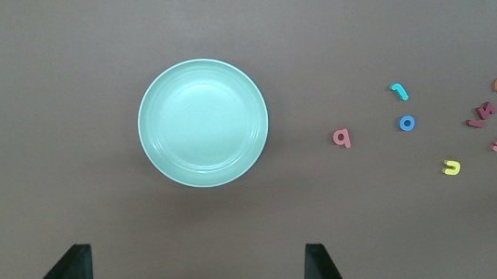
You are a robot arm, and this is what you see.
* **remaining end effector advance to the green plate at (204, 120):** 40.8 cm
